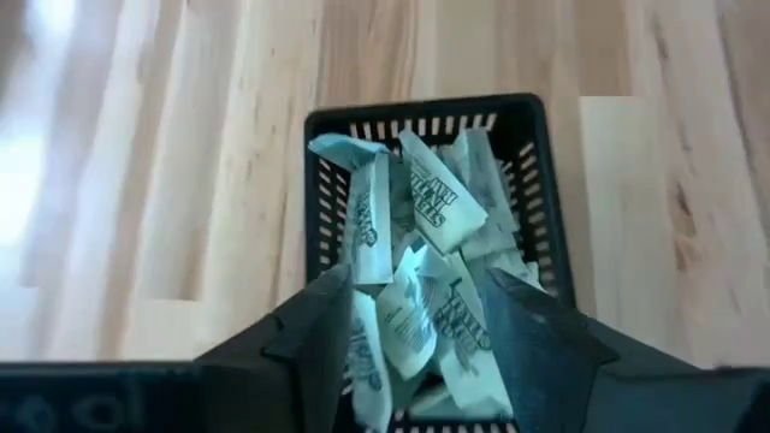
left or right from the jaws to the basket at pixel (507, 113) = right
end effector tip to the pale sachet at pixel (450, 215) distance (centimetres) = 8
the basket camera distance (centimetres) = 18
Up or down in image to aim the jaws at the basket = up
